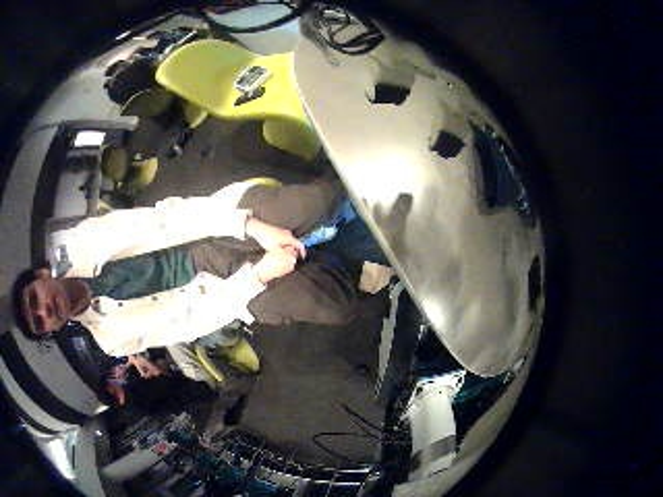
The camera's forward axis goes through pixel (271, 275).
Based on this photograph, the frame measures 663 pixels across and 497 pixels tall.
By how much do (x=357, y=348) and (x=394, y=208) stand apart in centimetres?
107.5

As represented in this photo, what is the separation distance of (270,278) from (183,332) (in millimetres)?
310

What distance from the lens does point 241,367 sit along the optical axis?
1277 mm

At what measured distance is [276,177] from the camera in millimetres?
915

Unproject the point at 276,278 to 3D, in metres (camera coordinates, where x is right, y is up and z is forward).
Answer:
(0.019, -0.008, 0.432)

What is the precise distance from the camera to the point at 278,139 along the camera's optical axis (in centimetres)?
68.5

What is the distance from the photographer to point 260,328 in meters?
1.229

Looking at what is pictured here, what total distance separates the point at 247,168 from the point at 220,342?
1.254 m

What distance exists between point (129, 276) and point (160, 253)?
11.6 centimetres

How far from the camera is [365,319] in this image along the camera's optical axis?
0.856 metres

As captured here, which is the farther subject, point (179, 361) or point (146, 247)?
point (179, 361)

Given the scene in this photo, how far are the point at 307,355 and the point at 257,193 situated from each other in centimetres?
113.0

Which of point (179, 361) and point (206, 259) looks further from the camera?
point (179, 361)

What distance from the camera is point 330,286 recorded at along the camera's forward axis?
1.255 ft

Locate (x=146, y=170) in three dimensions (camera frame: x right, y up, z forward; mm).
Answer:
(-1683, 1429, 1468)

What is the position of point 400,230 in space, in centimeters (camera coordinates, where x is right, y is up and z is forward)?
(13.2, 4.5, 12.4)

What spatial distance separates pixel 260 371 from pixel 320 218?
1470mm

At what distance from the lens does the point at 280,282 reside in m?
0.422

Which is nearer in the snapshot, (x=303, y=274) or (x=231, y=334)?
(x=303, y=274)

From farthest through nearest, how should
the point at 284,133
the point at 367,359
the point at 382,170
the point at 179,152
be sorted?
the point at 179,152, the point at 367,359, the point at 284,133, the point at 382,170

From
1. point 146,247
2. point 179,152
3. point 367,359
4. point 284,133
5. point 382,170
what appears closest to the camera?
point 382,170

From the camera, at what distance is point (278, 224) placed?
39.3 cm

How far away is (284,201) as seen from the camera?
14.34 inches
